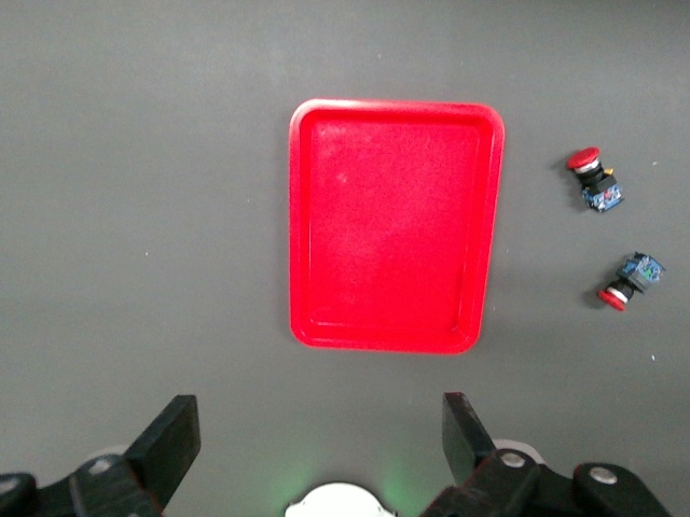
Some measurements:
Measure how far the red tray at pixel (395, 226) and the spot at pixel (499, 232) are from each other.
About 143 millimetres.

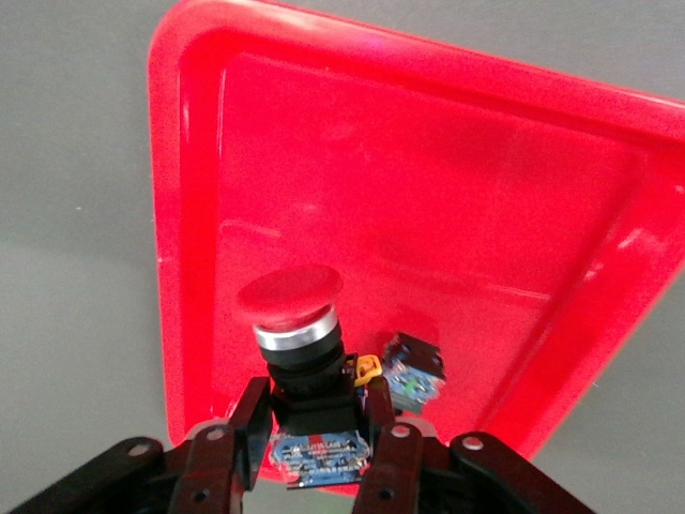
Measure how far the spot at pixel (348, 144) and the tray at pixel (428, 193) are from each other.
About 51 millimetres.

